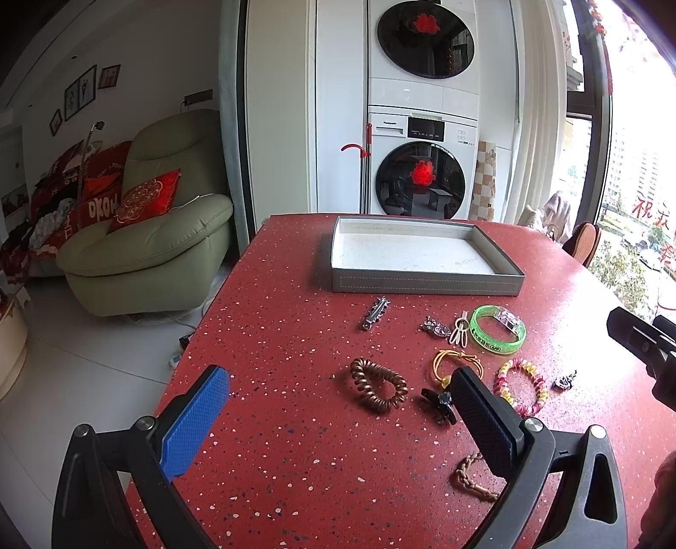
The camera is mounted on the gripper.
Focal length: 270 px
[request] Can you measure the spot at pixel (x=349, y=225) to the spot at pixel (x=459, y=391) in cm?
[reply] 45.1
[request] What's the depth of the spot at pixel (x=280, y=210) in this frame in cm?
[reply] 114.6
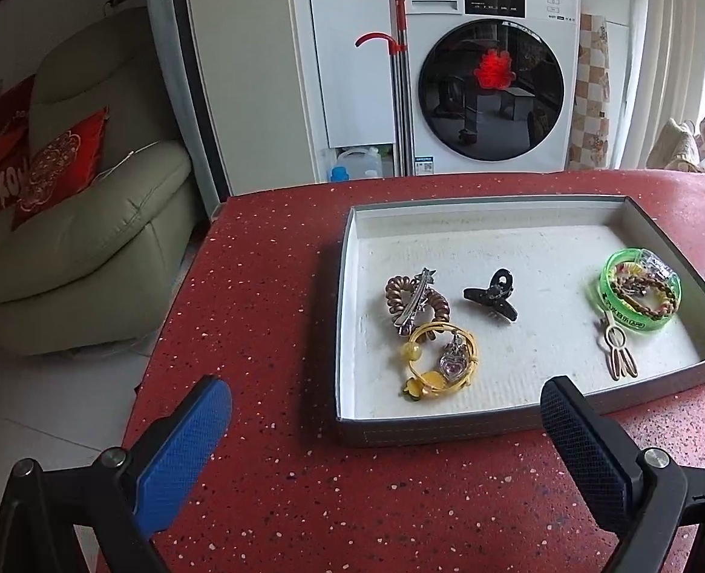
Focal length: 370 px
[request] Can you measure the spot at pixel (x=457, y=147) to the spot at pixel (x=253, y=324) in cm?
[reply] 109.1
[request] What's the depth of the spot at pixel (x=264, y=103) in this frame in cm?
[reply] 83.7
